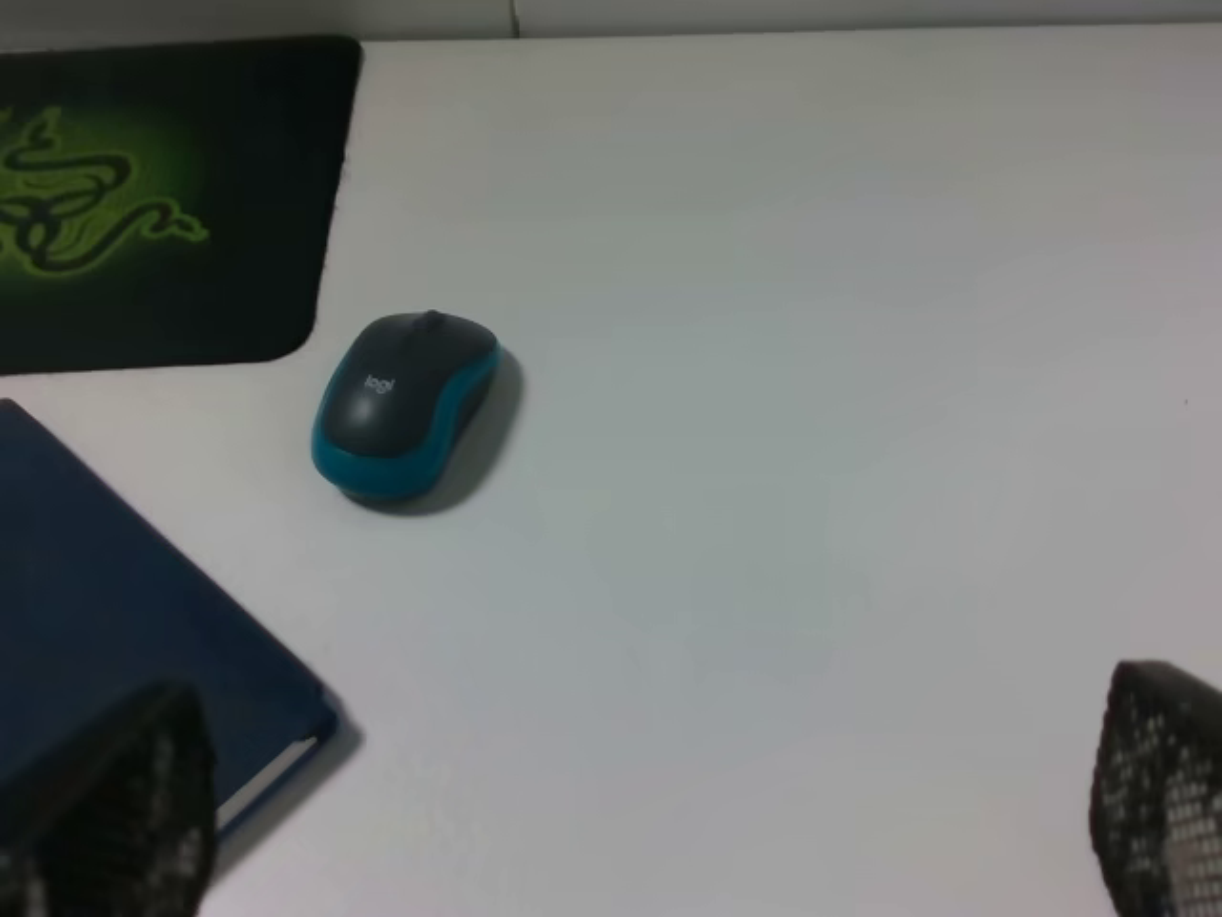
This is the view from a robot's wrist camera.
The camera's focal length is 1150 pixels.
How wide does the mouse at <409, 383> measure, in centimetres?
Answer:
5.3
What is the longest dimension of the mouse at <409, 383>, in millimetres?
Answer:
82
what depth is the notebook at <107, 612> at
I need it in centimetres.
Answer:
41.5
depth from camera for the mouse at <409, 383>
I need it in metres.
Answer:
0.434
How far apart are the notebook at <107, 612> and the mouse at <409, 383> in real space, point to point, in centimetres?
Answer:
13.5
